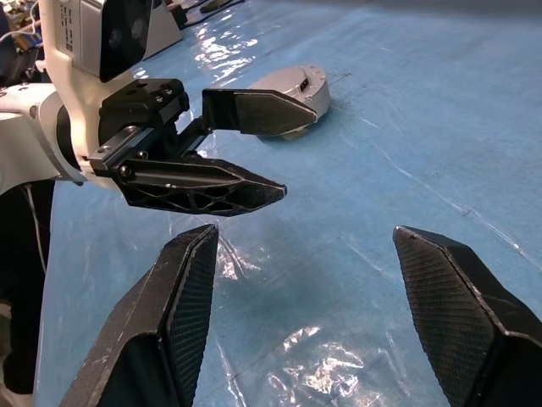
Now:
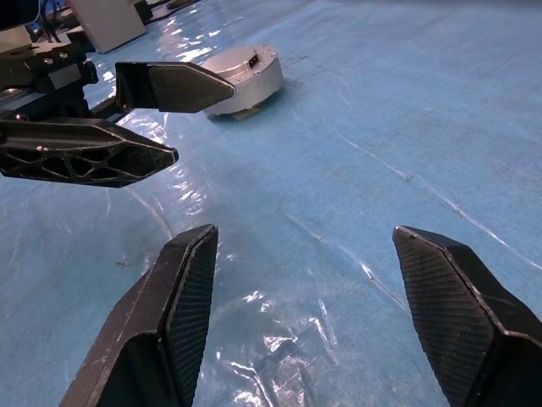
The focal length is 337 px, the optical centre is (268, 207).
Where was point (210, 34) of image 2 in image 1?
[247, 43]
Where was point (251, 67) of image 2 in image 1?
[302, 90]
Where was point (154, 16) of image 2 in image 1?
[188, 21]
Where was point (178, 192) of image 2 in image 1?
hidden
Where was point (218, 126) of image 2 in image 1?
[269, 146]
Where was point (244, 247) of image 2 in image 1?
[308, 275]
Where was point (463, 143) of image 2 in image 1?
[520, 178]
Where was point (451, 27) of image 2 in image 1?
[501, 46]
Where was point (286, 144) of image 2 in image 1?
[339, 170]
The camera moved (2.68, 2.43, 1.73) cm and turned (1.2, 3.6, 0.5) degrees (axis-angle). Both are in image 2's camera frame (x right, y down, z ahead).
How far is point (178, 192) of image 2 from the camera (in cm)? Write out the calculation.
Match in image 1: hidden, so can't triangulate
Depth by eye ≈ 26.4 cm
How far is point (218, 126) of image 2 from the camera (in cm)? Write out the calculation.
Match in image 1: (269, 146)
Lens distortion: small
Corrected for the turn = (269, 146) rotated by (-1.2, -3.6, -0.5) degrees = (247, 153)
Disparity in x = 247 - 218 = 29 px
Pixels from centre = 247 - 268 = -21 px
Depth = (focal length · move right - pixels from centre · move ahead) / disparity = (337 · 2.68 - (-21) · 1.73) / 29 = (903.16 - (-36.33)) / 29 = 939.49 / 29 = 32.4 cm
